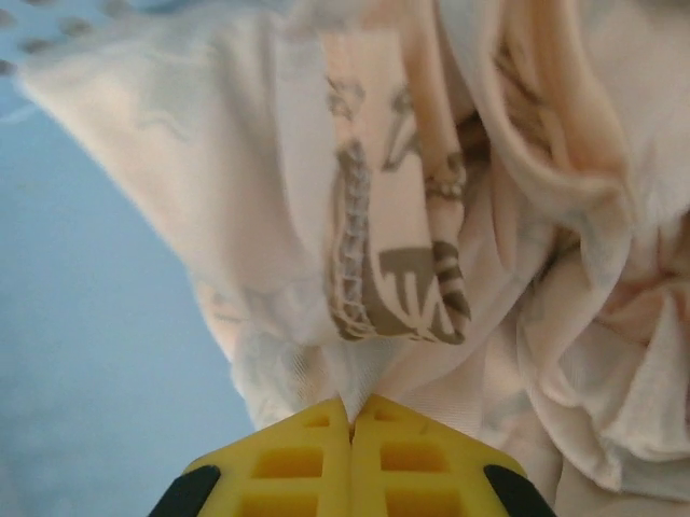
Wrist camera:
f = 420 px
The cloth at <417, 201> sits five centimetres from the gripper's fingertips.
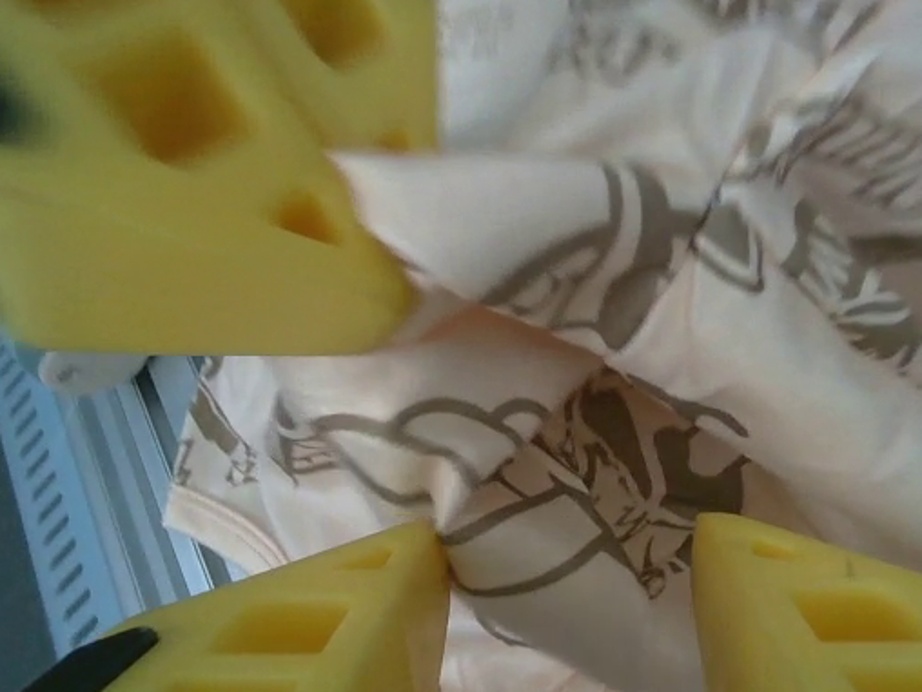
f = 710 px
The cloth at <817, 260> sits five centimetres from the gripper's fingertips.
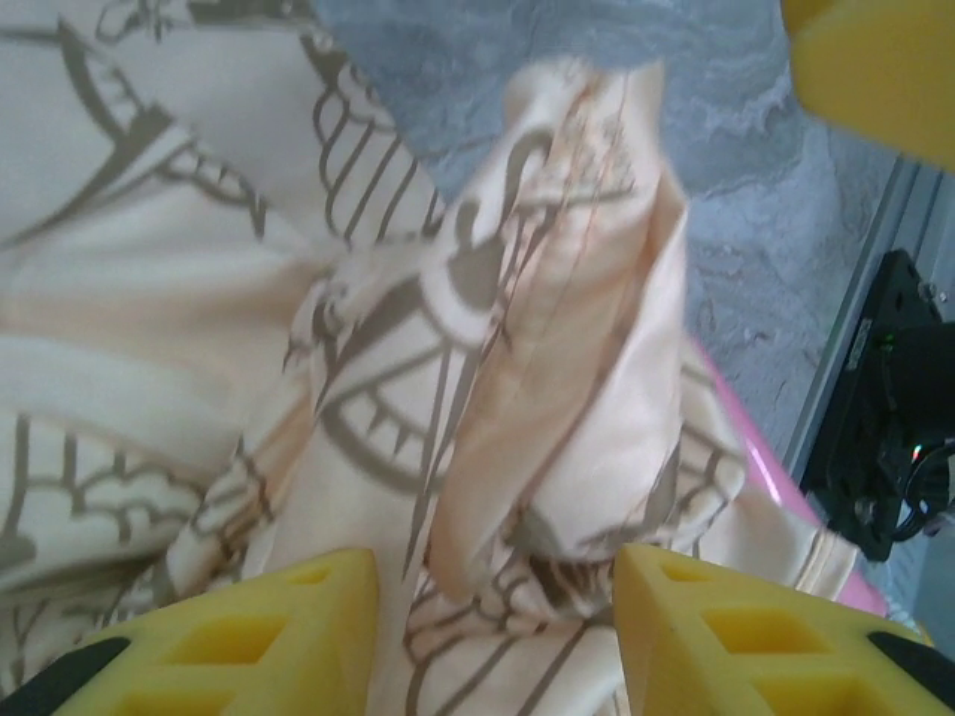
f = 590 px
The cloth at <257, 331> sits seven centimetres from the gripper's fingertips.
